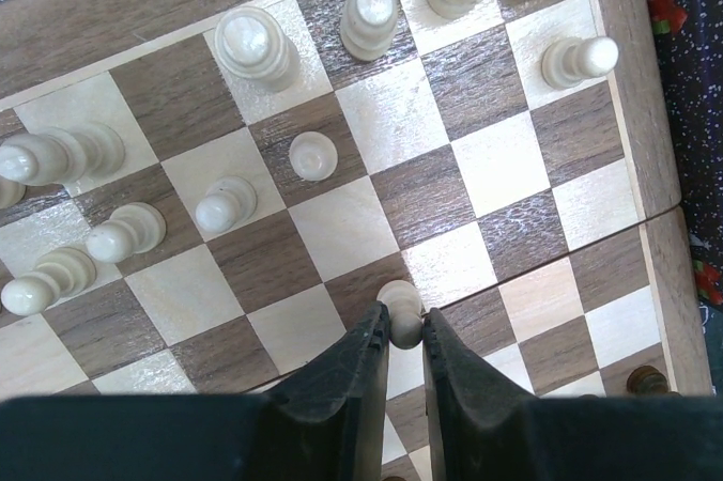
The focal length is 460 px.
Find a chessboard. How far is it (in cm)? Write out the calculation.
Position in the image: (497, 198)
Endpoints: (15, 205), (677, 188)
Size in pixels = sqrt((677 - 15)^2 + (205 - 188)^2) = 662 px
Actual size: about 23.4 cm
Distance = focal length * actual size / size in pixels = 460 * 23.4 / 662 = 16.3 cm
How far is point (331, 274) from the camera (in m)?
0.169
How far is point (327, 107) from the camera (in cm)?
15.2
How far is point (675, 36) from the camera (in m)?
0.156
